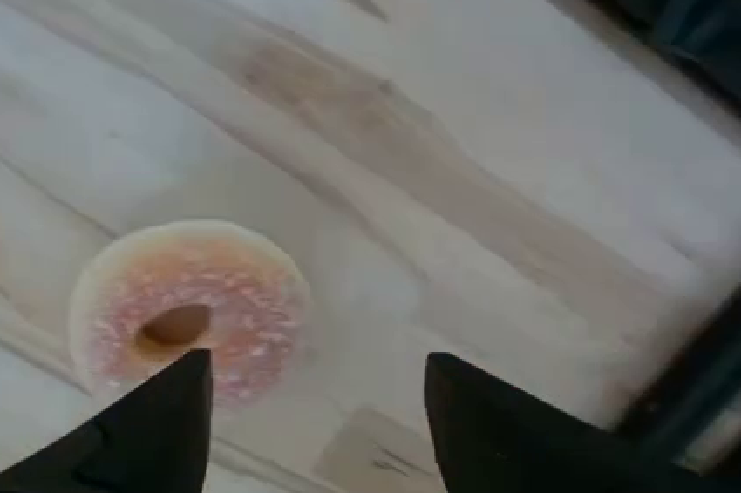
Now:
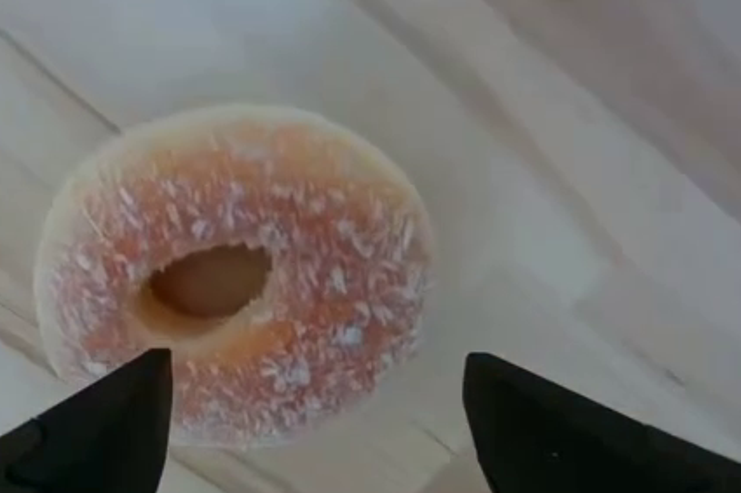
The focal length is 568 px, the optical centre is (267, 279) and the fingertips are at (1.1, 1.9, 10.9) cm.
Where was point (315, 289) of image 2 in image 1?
[235, 327]
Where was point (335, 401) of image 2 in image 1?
[259, 389]
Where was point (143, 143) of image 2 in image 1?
[130, 251]
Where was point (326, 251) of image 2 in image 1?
[240, 306]
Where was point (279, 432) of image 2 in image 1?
[227, 411]
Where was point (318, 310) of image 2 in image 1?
[239, 339]
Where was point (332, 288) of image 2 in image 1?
[244, 326]
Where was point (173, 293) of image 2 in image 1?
[155, 333]
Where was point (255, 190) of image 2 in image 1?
[196, 276]
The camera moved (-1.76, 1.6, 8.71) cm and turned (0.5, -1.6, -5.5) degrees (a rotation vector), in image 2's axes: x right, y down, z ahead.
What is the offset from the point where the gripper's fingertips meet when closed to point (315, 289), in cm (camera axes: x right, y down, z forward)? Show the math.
Match in image 1: (235, 327)
Lens distortion: small
With the camera's turn undone = (235, 327) rotated by (-0.5, 1.6, 5.5) degrees = (246, 329)
Parallax in x = 246 − 315 = -69 px
Pixels from centre = 246 − 267 = -21 px
Depth = (focal length × move right − pixels from centre × move ahead) / parallax = (568 × (-1.76) − (-21) × 8.71) / (-69) = (-999.68 − (-182.91)) / (-69) = -816.77 / (-69) = 11.8 cm
Right of the camera = (x − centre x) × depth / focal length = (315 − 267) × 11.8 / 568 = 1.0 cm
Down from the camera = (y − centre y) × depth / focal length = (289 − 279) × 11.8 / 568 = 0.2 cm
From the fingertips = (right, down, depth) − fingertips = (1.0, 0.2, 11.8) − (1.1, 1.9, 10.9) = (-0.1, -1.7, 0.9) cm
Is that point where the fingertips would close? maybe
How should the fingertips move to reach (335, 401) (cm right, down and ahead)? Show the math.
Match in image 1: (259, 389)
Lens distortion: small
With the camera's turn undone = (259, 389) rotated by (-0.5, 1.6, 5.5) degrees = (264, 394)
Parallax in x = 264 − 335 = -71 px
Pixels from centre = 264 − 267 = -3 px
Depth = (focal length × move right − pixels from centre × move ahead) / parallax = (568 × (-1.76) − (-3) × 8.71) / (-71) = (-999.68 − (-26.13)) / (-71) = -973.55 / (-71) = 13.7 cm
Right of the camera = (x − centre x) × depth / focal length = (335 − 267) × 13.7 / 568 = 1.6 cm
Down from the camera = (y − centre y) × depth / focal length = (401 − 279) × 13.7 / 568 = 2.9 cm
From the fingertips = (right, down, depth) − fingertips = (1.6, 2.9, 13.7) − (1.1, 1.9, 10.9) = (0.5, 1.0, 2.8) cm
Is that point where the fingertips would close? no
